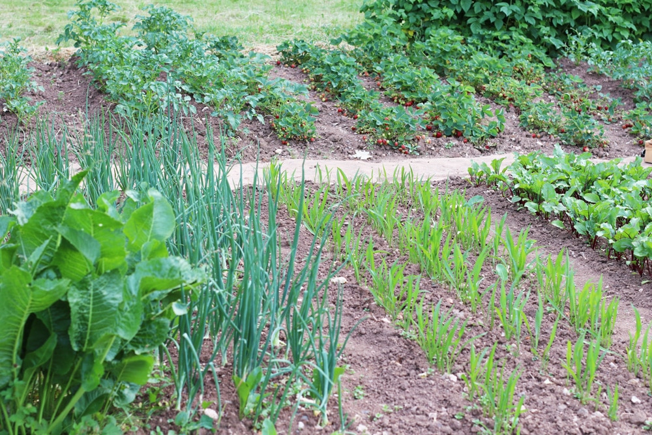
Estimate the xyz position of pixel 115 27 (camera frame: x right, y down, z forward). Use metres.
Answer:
(-1.74, -1.58, 5.68)

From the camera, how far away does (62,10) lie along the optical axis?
9.33 metres

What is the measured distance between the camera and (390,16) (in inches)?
282

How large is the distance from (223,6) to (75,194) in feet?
28.0

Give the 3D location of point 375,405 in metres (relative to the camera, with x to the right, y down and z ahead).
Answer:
(0.16, 0.61, 2.24)

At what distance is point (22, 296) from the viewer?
153cm

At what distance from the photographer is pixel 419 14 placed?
721 centimetres

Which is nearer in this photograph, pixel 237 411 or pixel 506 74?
pixel 237 411

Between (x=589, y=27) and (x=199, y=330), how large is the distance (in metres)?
6.89

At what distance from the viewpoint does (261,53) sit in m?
6.84

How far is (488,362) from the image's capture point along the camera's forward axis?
7.05 feet

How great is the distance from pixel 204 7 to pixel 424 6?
3.86m

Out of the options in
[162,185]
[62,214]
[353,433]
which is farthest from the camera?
[162,185]

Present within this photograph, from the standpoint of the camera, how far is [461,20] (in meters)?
7.45

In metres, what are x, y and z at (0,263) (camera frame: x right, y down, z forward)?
(-0.80, 0.11, 1.68)

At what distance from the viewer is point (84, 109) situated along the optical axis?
5316 millimetres

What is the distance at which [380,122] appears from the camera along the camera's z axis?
17.5 feet

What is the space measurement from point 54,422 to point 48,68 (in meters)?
5.23

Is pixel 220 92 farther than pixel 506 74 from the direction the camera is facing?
No

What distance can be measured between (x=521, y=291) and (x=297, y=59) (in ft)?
15.4

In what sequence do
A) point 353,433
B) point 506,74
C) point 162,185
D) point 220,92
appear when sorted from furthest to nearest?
1. point 506,74
2. point 220,92
3. point 162,185
4. point 353,433

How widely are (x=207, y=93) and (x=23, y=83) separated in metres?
1.37

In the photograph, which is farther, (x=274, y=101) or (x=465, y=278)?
(x=274, y=101)
